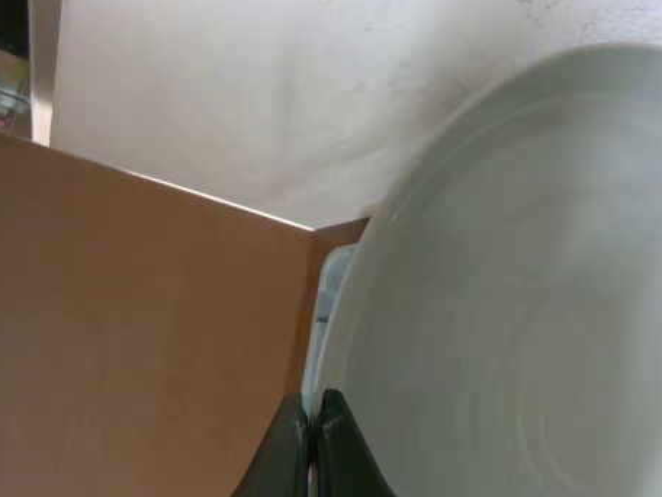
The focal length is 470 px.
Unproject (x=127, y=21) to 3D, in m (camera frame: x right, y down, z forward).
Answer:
(-0.121, -0.135, 0.275)

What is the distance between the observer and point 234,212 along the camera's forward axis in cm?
61.1

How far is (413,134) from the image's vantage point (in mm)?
356

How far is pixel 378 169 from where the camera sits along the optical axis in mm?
431

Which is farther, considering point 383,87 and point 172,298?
point 172,298

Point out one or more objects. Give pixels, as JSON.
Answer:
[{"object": "plate", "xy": [550, 276]}]

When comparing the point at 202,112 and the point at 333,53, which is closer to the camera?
the point at 333,53

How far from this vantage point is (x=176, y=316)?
0.559 meters

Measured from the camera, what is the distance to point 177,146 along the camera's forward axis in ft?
1.484

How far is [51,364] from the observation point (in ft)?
1.597

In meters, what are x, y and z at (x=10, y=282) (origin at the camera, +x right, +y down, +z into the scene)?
(-0.329, 0.035, 0.472)

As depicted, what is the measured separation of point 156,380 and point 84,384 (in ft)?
0.246

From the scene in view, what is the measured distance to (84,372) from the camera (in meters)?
0.503

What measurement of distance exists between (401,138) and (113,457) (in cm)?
45.4

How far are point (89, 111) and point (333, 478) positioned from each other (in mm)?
430

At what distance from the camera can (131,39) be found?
11.55 inches

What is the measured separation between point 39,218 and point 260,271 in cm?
26.1

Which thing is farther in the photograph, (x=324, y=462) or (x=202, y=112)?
(x=202, y=112)
